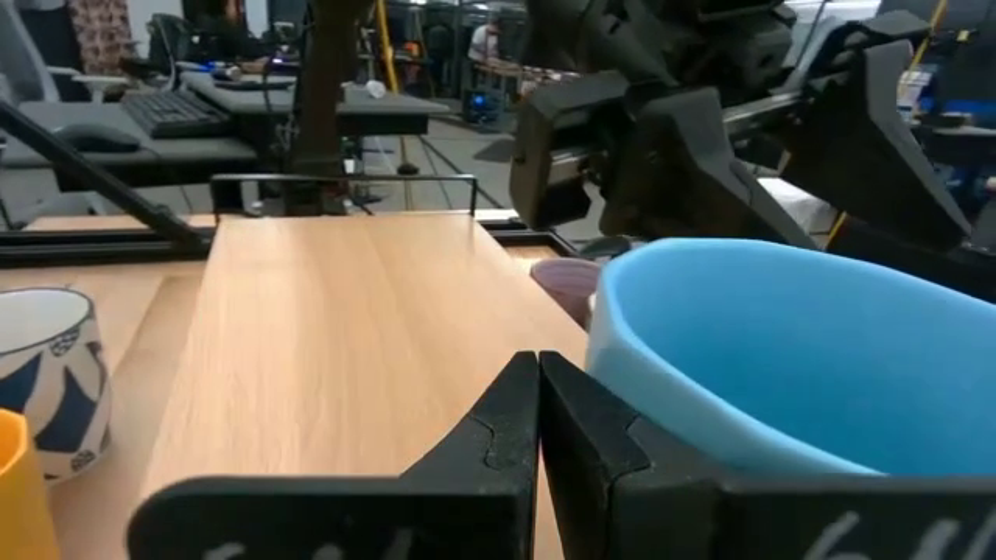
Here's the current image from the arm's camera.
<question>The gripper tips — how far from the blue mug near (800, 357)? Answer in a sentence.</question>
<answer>The straight-line distance between the gripper tips and the blue mug near (800, 357) is 0.08 m.</answer>
